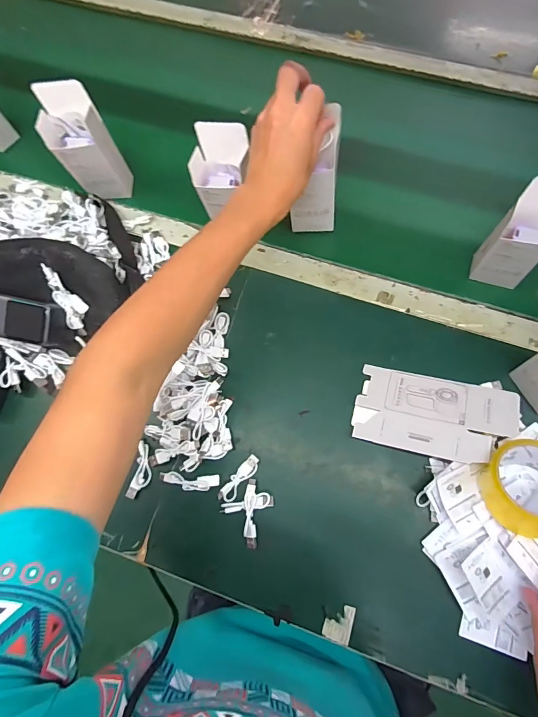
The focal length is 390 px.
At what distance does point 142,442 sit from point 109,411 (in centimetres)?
19.9

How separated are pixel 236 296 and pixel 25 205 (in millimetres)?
345

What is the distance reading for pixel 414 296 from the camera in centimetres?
51.9

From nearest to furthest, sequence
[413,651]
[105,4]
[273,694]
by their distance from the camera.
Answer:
[273,694] → [413,651] → [105,4]

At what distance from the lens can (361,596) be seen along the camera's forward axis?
0.421 meters

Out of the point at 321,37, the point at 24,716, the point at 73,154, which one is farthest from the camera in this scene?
the point at 321,37

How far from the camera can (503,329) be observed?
1.600 feet

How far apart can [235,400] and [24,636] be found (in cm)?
31.7

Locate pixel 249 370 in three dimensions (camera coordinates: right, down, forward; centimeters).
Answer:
(-2.3, 1.8, 52.4)

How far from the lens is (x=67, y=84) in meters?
0.515

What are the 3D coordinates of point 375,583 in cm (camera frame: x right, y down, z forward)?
(12.1, 25.4, 42.2)

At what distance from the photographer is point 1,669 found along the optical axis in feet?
0.685

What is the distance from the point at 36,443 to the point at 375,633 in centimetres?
38.6

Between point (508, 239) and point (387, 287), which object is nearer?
point (508, 239)

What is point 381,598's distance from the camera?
0.417 meters

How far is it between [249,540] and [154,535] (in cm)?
11.6

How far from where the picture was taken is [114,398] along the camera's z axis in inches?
12.56

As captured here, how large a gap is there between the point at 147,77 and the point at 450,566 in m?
0.904

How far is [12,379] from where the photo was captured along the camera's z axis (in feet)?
1.740

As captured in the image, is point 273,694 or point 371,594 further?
point 371,594

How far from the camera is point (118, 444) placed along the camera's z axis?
0.315 metres

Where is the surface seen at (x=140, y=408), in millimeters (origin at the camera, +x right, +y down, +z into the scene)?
(-108, 44, 348)

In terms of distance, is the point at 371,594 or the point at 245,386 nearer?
the point at 371,594
